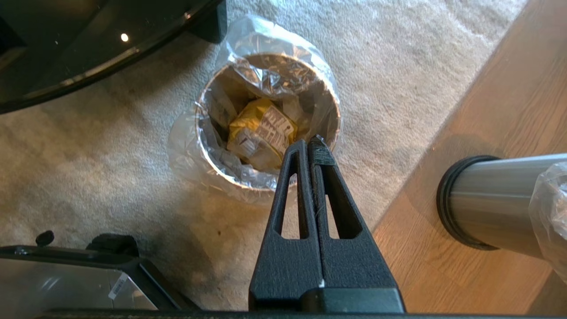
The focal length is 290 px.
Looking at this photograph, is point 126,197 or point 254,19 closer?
point 254,19

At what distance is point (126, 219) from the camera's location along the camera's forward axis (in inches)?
26.39

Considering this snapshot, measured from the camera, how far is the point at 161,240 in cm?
67.1

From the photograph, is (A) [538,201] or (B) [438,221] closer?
(A) [538,201]

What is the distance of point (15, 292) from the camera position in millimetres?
431

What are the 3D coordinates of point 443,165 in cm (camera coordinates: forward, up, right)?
(71.5, -1.0, 39.5)

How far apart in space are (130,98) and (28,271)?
0.412 meters

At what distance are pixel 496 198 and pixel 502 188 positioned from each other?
2.3cm

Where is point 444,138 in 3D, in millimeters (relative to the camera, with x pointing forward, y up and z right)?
(718, 60, 402)

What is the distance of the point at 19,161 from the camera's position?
678mm

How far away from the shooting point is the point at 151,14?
10.53 inches

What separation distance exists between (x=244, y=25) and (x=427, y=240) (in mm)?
638

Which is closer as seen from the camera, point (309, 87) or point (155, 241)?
point (309, 87)

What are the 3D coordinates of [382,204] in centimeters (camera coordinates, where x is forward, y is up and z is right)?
(69.9, -10.4, 23.6)

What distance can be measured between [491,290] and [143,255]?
0.850 meters

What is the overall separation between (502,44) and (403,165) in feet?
1.374

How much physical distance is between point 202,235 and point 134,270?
227 mm

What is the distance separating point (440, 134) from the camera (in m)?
0.717

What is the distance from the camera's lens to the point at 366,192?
699mm

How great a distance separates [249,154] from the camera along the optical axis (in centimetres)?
52.2

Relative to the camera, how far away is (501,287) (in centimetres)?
70.7
